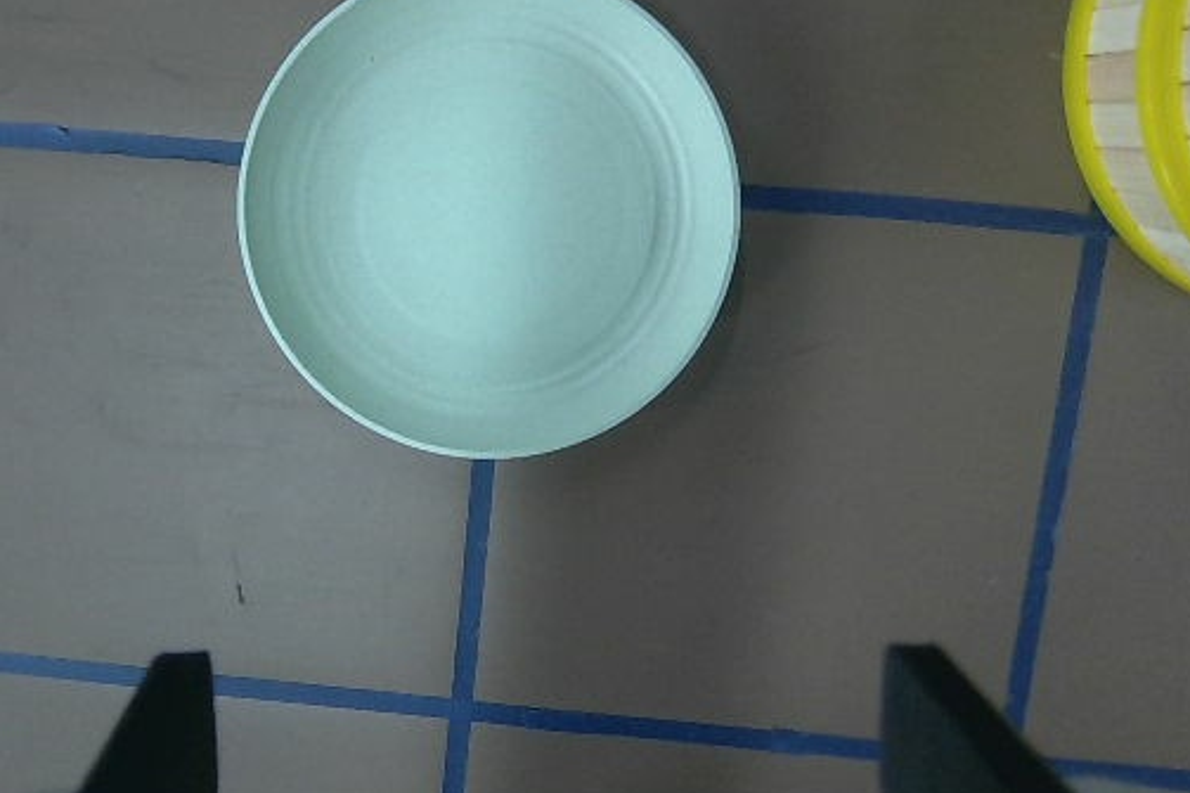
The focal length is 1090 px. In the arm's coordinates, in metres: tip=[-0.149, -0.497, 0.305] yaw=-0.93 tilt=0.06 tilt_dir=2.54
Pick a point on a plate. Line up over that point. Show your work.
Plate: at (488, 176)
Spot straight below the gripper: (529, 325)
Error right in the picture ≈ -0.016 m
Error up in the picture ≈ 0.063 m
Picture right, in the arm's axes = (cos(yaw), sin(yaw)) = (cos(-0.93), sin(-0.93)) = (0.598, -0.802)
Picture up, in the arm's axes = (-sin(yaw), cos(yaw)) = (0.802, 0.598)
Move = error right * picture right + error up * picture up = -0.016 * (0.598, -0.802) + 0.063 * (0.802, 0.598) = (0.041, 0.051) m
Goal = tip + move = (-0.149, -0.497) + (0.041, 0.051) = (-0.108, -0.446) m
Distance to move = sqrt(0.041^2 + 0.051^2) = 0.065 m
Lined up to begin with (within 0.02 m)? 0.065 >= 0.02, so no
